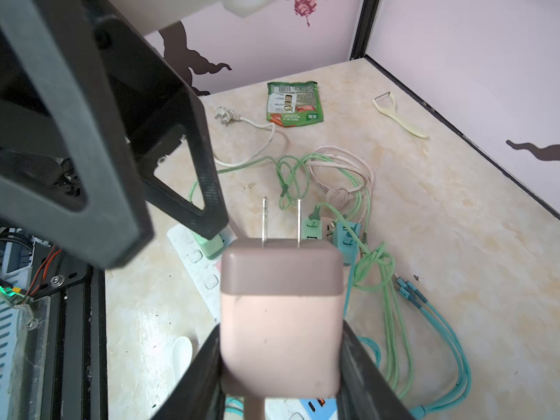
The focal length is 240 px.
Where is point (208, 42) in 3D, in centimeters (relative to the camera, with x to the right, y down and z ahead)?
(-17.1, -37.5, 54.5)

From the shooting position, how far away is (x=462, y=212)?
15.98 inches

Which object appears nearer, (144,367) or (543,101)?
(144,367)

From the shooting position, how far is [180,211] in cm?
13.1

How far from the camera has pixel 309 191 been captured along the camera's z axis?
1.386ft

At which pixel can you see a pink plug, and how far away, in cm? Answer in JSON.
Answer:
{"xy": [281, 309], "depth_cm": 7.6}

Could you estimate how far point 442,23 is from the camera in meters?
0.495

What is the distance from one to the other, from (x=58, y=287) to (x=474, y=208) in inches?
25.62

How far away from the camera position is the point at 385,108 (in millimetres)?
544

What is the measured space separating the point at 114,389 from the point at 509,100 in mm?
757

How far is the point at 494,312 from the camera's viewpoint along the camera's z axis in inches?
12.79

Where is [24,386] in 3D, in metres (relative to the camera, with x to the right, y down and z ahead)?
(-0.287, 0.186, 0.273)

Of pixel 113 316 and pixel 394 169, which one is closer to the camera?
pixel 113 316

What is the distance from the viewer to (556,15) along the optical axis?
357 mm

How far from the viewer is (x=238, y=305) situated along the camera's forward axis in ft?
0.249

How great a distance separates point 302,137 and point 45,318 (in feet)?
1.582

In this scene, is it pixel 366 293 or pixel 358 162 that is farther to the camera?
pixel 358 162

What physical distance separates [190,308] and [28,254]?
0.265 meters
